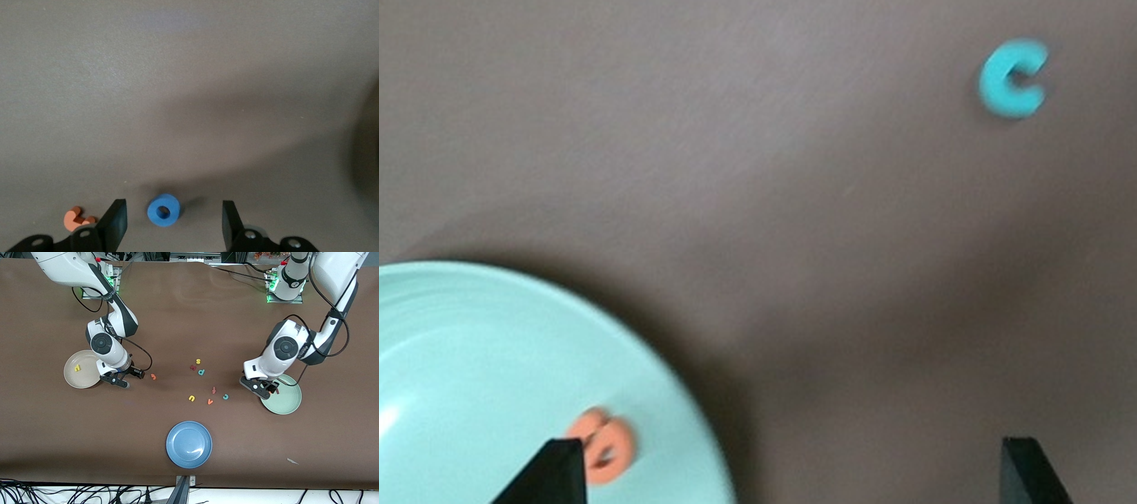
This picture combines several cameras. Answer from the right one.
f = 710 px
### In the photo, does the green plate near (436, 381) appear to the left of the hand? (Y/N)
Y

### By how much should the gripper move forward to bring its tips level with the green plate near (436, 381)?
Roughly 9.1 cm

